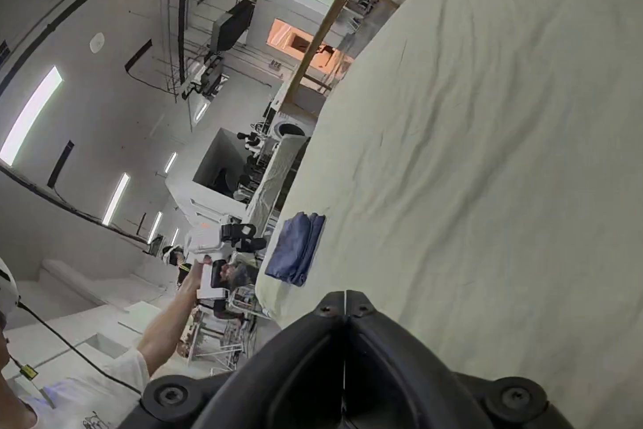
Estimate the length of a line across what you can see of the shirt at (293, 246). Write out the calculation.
Physical span ≈ 16.2 cm
Edges: (282, 281), (305, 213)
Span in pixels = sqrt((305 - 282)^2 + (281 - 213)^2) = 72 px
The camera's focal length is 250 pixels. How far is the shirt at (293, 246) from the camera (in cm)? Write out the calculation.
Depth = focal length * physical span / span in pixels = 250 * 16.2 / 72 = 56.2 cm
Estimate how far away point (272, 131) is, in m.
3.089
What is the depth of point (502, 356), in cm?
11.7
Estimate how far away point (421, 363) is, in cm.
6.0
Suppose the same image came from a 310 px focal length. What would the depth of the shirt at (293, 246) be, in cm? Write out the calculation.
Depth = focal length * physical span / span in pixels = 310 * 16.2 / 72 = 69.8 cm
